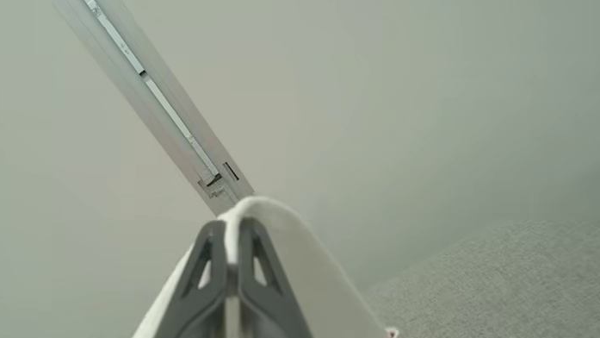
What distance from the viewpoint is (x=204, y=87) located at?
0.638m

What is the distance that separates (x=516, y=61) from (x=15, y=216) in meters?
0.816

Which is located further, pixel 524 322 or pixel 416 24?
pixel 416 24

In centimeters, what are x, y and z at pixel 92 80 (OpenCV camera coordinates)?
(-31.4, -13.7, 61.1)

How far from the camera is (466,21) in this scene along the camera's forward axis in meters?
0.649

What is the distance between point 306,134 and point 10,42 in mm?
472

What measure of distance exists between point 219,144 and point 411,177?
0.989 feet

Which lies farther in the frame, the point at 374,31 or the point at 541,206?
the point at 374,31

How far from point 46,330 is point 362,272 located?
59.2cm

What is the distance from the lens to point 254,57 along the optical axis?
2.080 ft

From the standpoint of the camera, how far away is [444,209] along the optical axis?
28.33 inches

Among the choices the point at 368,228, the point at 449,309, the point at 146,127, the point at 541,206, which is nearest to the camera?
the point at 449,309

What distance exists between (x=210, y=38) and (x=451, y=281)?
45.0 centimetres

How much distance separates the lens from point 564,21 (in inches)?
26.00

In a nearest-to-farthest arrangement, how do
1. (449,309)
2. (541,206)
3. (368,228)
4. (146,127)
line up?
(449,309) < (541,206) < (146,127) < (368,228)

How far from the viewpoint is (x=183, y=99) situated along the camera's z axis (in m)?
0.639

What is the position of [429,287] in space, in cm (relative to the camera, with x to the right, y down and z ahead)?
(11.7, 11.0, 41.3)

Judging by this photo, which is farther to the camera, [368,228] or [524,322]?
[368,228]

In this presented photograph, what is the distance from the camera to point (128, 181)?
0.655 meters

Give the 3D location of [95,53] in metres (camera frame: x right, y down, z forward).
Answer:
(-0.303, -0.174, 0.603)

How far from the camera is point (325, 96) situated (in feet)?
2.158

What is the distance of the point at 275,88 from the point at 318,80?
0.062 meters

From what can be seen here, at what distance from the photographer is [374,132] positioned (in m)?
0.678
